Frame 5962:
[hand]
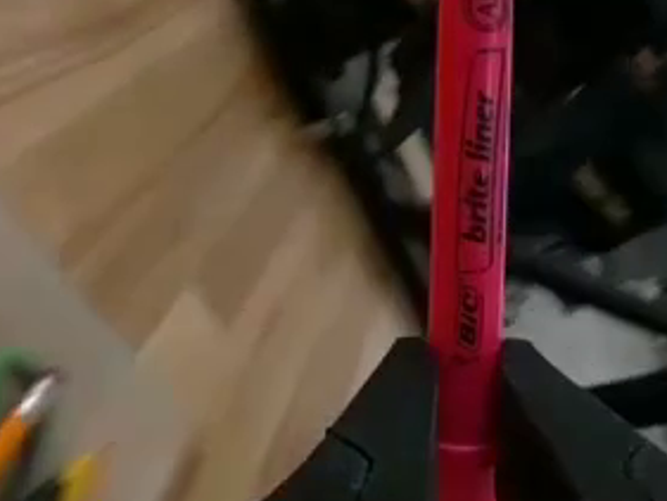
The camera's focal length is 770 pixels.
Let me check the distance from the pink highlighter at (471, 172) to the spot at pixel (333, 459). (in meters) 0.040
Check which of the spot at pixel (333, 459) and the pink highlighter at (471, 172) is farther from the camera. pink highlighter at (471, 172)
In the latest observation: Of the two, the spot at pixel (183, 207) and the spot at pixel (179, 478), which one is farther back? spot at pixel (183, 207)
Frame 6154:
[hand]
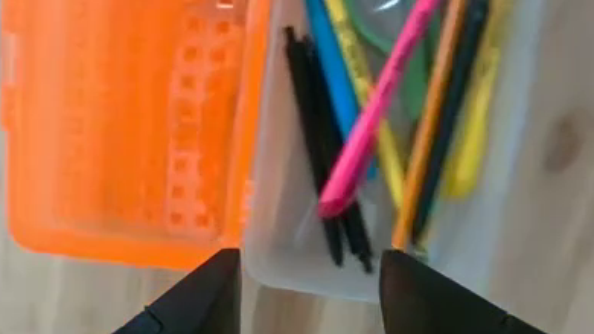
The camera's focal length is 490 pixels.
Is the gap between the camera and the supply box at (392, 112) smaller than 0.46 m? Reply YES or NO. YES
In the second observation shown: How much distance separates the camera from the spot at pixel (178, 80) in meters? 0.298
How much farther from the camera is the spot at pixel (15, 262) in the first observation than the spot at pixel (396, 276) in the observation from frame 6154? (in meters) 0.188
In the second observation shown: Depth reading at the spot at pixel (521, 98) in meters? 0.287
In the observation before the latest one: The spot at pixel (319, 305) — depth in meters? 0.475
